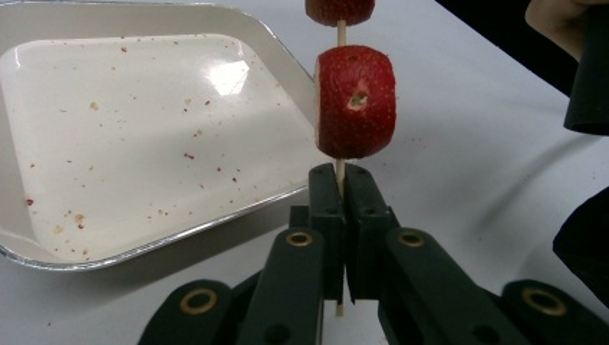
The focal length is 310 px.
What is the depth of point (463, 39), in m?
0.368
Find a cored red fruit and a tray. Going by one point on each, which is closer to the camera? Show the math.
Cored red fruit: pixel (354, 69), depth ≈ 7.5 cm
Tray: pixel (157, 97), depth ≈ 16.2 cm
Depths: 7.5 < 16.2
Closer: cored red fruit
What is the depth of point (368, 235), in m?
0.073
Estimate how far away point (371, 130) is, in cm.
7.7
